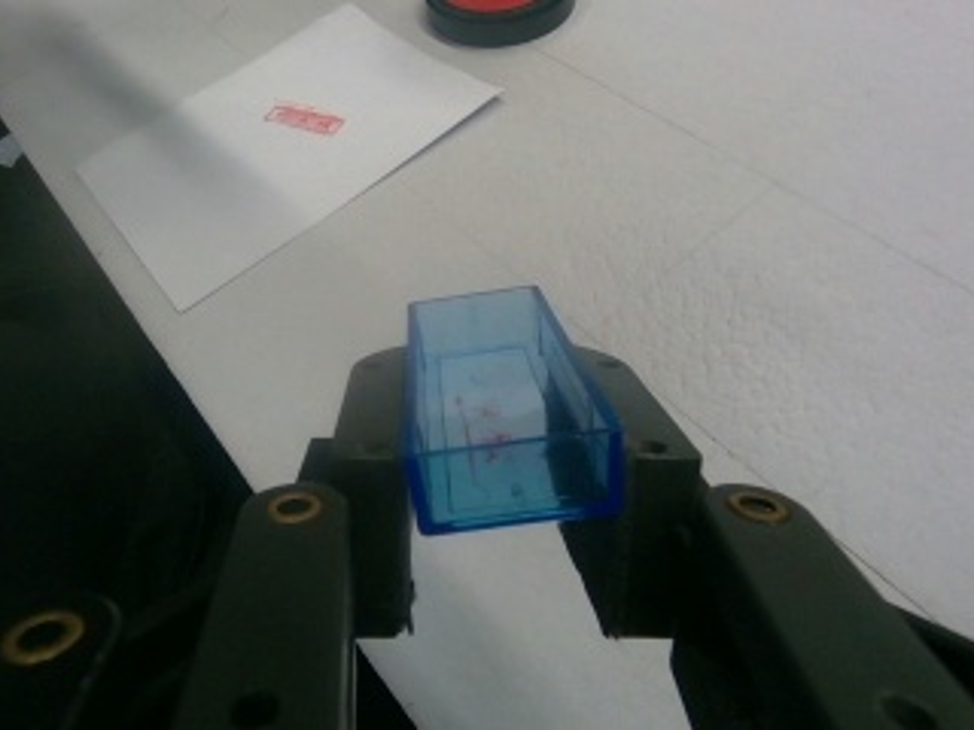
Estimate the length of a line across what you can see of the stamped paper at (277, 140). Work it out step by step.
Real span ≈ 14.9 cm
Endpoints: (129, 239), (415, 49)
Apparent span = sqrt((415 - 129)^2 + (239 - 49)^2) = 343 px
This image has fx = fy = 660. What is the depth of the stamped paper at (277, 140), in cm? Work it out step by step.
Depth = focal length * real span / apparent span = 660 * 14.9 / 343 = 28.7 cm
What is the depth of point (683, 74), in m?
0.263
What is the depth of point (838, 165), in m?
0.228
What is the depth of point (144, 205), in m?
0.265
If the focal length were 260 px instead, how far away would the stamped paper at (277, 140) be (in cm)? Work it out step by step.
Depth = focal length * real span / apparent span = 260 * 14.9 / 343 = 11.3 cm
